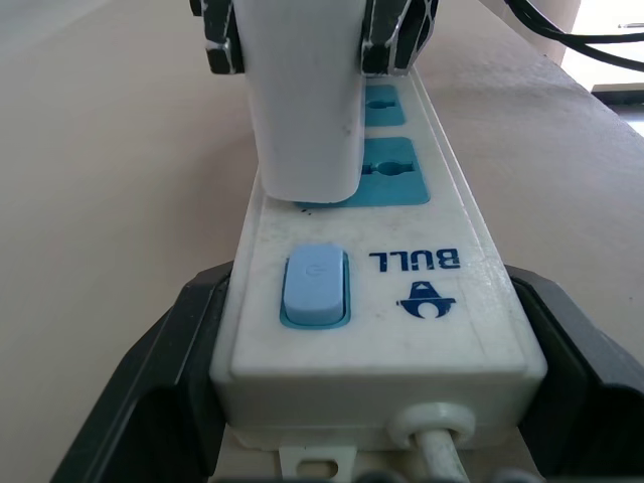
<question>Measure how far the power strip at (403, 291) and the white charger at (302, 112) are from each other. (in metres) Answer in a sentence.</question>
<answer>The segment joining the power strip at (403, 291) and the white charger at (302, 112) has a length of 0.040 metres.</answer>
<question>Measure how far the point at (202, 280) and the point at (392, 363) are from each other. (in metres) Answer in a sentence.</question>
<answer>The segment joining the point at (202, 280) and the point at (392, 363) has a length of 0.044 metres.</answer>
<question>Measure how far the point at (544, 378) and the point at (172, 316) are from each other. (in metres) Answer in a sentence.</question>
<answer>The segment joining the point at (544, 378) and the point at (172, 316) has a length of 0.066 metres.</answer>
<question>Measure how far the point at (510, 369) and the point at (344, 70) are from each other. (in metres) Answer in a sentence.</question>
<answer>The segment joining the point at (510, 369) and the point at (344, 70) has a length of 0.059 metres.</answer>
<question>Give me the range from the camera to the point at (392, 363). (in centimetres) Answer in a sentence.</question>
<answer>The point at (392, 363) appears at a camera distance of 6.4 centimetres.</answer>
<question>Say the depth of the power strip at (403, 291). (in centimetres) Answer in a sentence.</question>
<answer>The distance from the camera to the power strip at (403, 291) is 7.6 centimetres.</answer>
